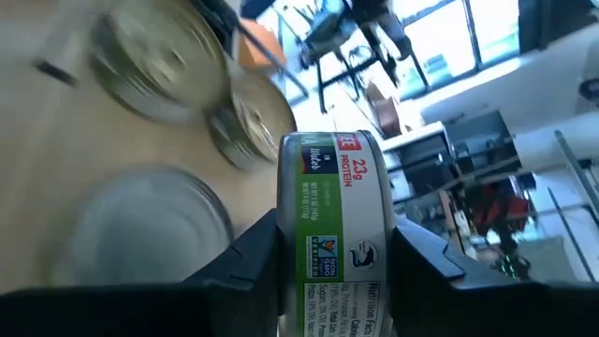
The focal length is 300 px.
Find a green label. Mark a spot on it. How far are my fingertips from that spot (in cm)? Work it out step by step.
Where the fingertips would meet: at (335, 220), depth ≈ 10.9 cm
Green label: at (334, 234), depth ≈ 7.9 cm
Ahead = object depth - fingertip depth = 7.9 - 10.9 = -3.0 cm
Right of the fingertips ≈ -0.3 cm
Down from the fingertips ≈ -0.1 cm
Straight-line distance = sqrt(ahead^2 + right^2 + down^2) = sqrt((-3.0)^2 + (-0.3)^2 + (-0.1)^2) = 3.0 cm
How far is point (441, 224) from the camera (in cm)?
309.3
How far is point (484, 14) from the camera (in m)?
3.66
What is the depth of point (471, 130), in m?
3.80
